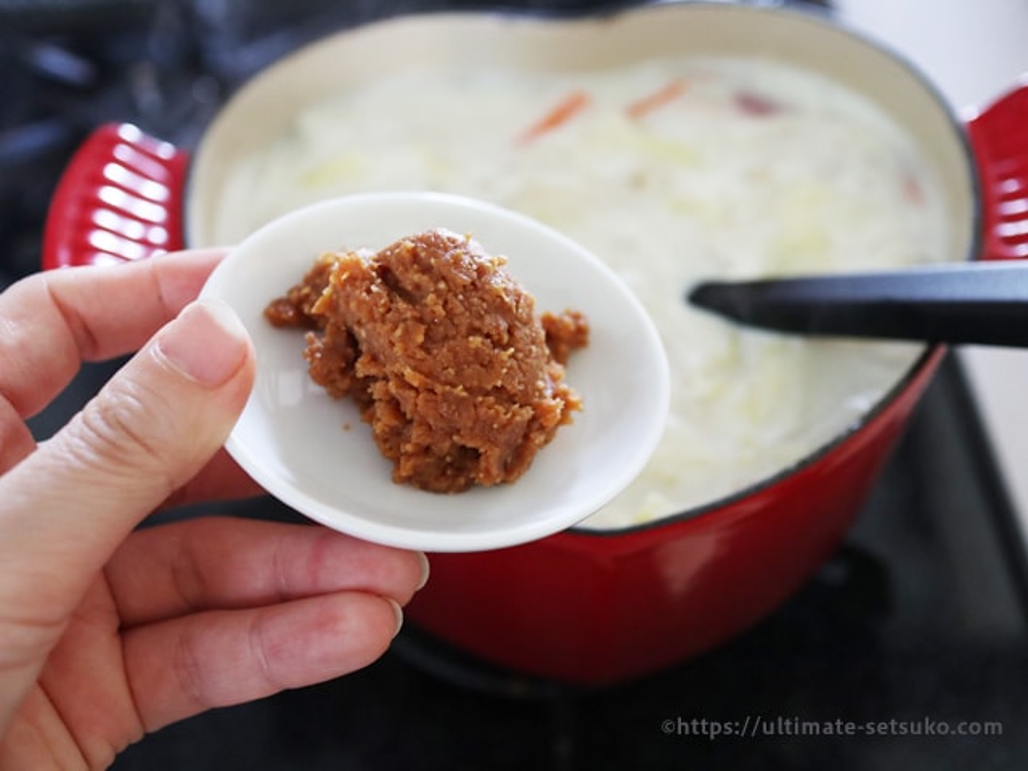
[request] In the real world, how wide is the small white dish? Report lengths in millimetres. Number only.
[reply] 103
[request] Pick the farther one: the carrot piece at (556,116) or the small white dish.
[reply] carrot piece
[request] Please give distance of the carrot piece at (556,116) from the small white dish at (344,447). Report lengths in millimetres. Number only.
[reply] 171
